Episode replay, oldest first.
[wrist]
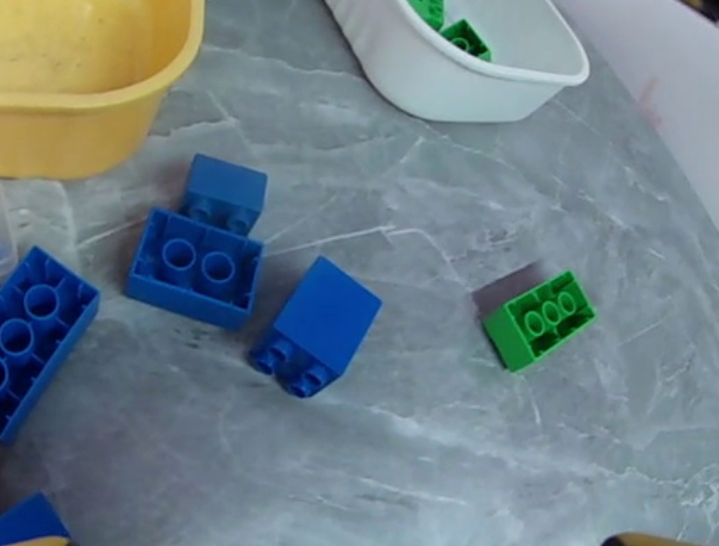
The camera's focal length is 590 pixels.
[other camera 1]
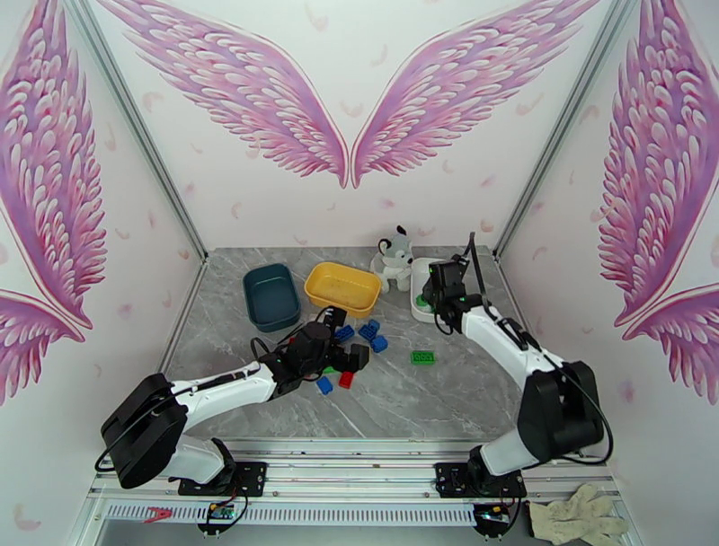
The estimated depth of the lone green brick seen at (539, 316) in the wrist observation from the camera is 28.8 centimeters.
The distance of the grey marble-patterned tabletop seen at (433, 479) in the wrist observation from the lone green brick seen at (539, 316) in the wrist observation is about 9.9 centimeters.
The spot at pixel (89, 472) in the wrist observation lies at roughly 18.4 centimeters from the camera.
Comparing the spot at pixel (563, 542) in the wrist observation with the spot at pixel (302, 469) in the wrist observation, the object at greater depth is the spot at pixel (563, 542) in the wrist observation.
